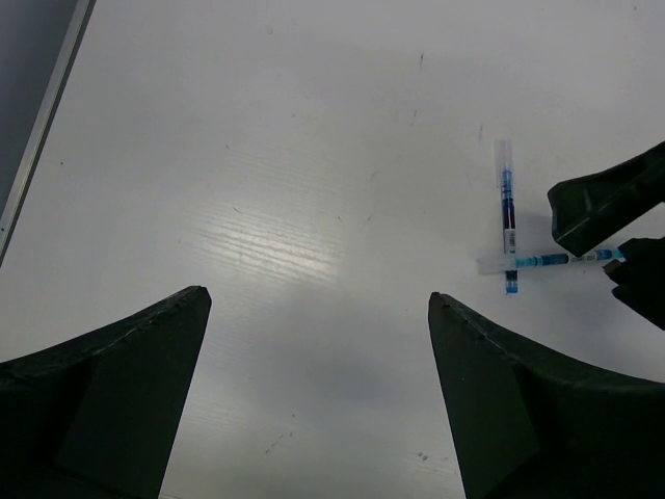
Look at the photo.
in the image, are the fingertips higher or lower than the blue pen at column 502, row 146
lower
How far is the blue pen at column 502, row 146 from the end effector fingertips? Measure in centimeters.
30.5
